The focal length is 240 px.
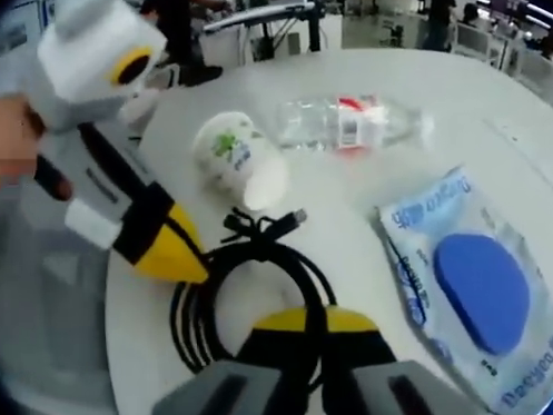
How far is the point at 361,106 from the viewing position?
0.203m

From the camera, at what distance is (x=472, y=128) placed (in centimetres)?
24.5

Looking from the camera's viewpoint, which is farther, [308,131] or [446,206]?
[308,131]

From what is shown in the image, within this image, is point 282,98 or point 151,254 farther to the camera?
point 282,98

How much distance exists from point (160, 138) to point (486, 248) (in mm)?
449

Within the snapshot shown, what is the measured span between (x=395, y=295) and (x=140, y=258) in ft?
0.538

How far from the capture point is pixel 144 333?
0.502 ft

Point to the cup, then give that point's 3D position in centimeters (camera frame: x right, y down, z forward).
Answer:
(239, 157), at (-2.9, -3.9, 17.8)

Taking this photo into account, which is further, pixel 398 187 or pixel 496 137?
pixel 496 137

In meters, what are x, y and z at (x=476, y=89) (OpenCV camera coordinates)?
(0.456, -0.285, 0.340)

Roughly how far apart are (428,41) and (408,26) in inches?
32.68

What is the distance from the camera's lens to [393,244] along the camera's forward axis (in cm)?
15.7

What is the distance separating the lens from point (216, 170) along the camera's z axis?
191 mm

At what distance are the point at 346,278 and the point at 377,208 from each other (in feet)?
0.204

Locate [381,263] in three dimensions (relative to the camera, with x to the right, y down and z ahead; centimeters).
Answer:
(7.8, 4.3, 15.9)

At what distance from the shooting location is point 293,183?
0.744 feet

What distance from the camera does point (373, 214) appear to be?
18.8cm

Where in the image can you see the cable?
[206,326]

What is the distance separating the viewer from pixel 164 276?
0.398 feet
